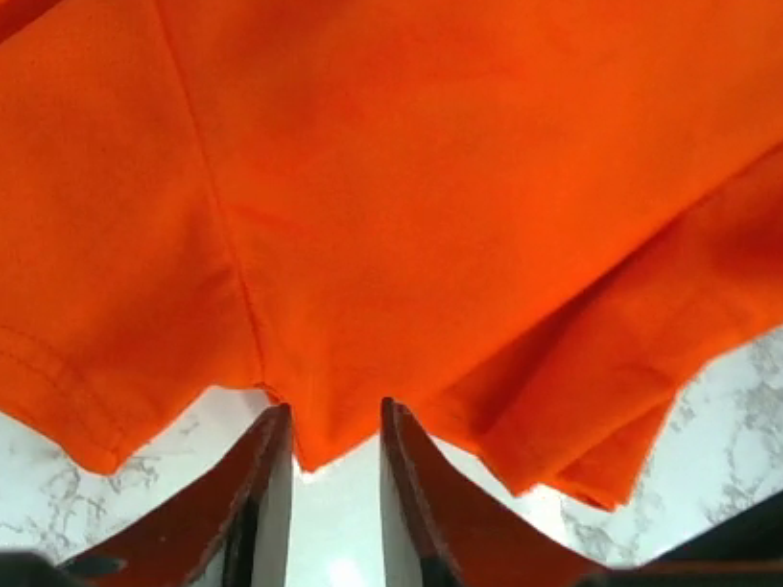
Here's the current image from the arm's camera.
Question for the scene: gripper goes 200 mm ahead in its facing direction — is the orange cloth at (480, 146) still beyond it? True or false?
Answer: false
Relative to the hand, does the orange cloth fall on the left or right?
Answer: right
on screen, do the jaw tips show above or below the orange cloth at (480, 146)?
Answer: below
